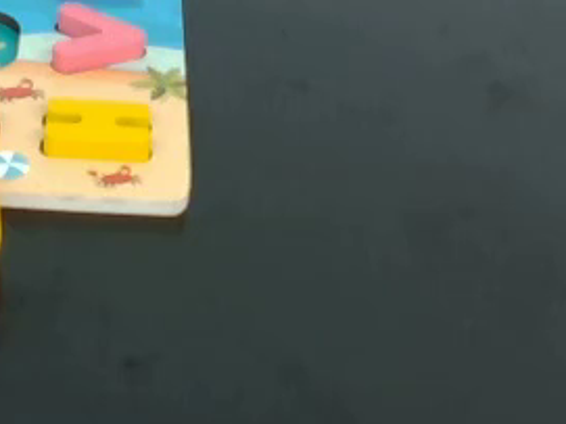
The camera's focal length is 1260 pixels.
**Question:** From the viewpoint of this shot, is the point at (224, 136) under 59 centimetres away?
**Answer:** Yes.

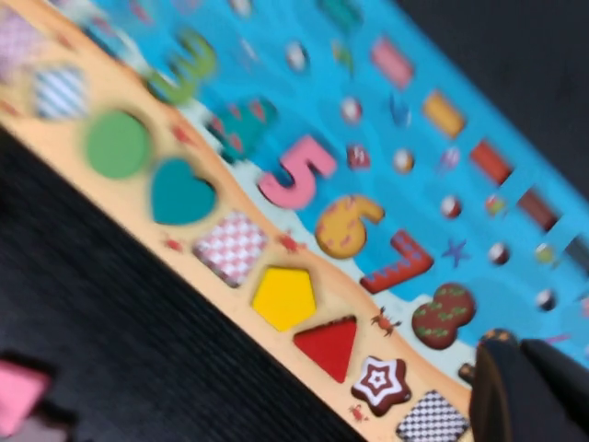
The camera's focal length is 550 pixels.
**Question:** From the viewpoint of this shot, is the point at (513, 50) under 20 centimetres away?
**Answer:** No.

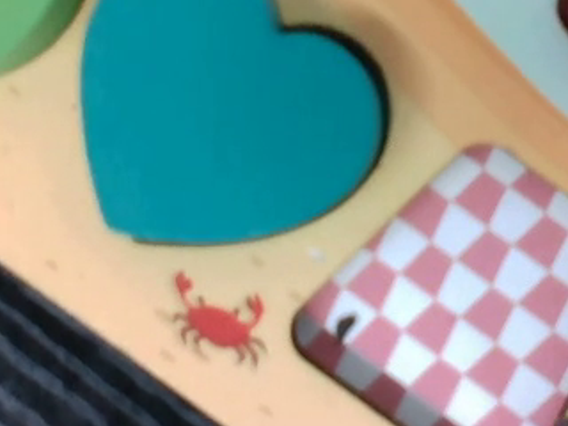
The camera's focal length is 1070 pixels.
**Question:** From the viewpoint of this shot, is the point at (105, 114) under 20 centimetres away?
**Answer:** Yes.

